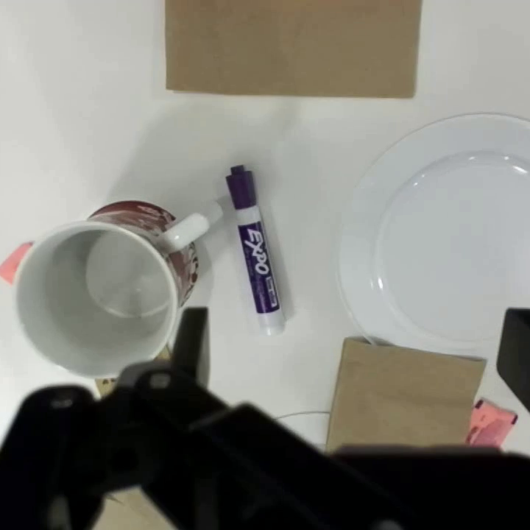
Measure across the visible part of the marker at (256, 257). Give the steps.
Real size ≈ 12.1 cm
Opposite edges: (237, 165), (272, 332)
Size in the image = √((272 - 237)² + (332 - 165)²) = 171 px
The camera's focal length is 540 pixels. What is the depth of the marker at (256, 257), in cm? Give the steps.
Depth = focal length · real size / size in the image = 540 · 12.1 / 171 = 38.2 cm
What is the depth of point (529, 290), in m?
0.397
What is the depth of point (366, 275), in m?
0.392
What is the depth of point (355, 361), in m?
0.406
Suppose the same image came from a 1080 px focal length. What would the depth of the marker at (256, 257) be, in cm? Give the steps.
Depth = focal length · real size / size in the image = 1080 · 12.1 / 171 = 76.4 cm
